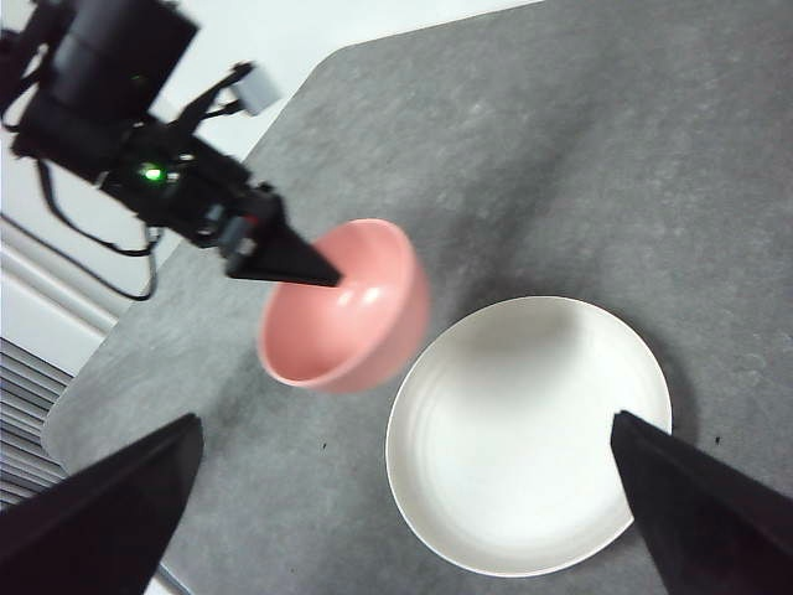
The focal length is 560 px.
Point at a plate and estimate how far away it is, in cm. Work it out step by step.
Pixel: (504, 477)
Opposite edges: (468, 568), (579, 302)
Apparent size = sqrt((579 - 468)**2 + (568 - 302)**2) = 288 px
Real size ~ 19.6 cm
Depth = focal length * real size / apparent size = 560 * 19.6 / 288 = 38.1 cm
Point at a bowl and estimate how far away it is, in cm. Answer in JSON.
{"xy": [328, 340], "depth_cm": 44.4}
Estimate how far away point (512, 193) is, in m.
0.554
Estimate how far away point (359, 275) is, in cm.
44.1
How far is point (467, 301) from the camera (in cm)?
50.0
